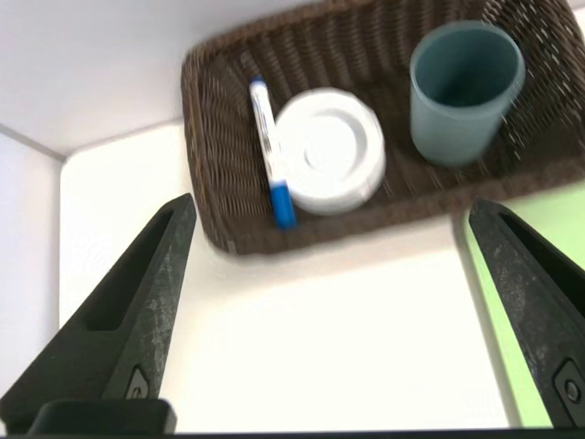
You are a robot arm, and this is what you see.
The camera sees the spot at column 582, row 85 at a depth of 0.264 meters.
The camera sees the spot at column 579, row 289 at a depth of 0.084 meters.
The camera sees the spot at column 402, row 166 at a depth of 0.378 meters.
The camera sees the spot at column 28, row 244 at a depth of 0.418 meters.
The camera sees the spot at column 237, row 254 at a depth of 0.299 meters.
